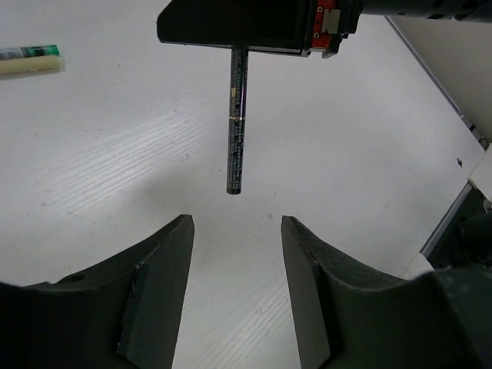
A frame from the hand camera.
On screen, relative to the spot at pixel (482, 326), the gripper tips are higher.
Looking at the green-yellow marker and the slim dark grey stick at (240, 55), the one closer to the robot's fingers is the slim dark grey stick.
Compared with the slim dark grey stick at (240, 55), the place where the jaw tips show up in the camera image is lower.
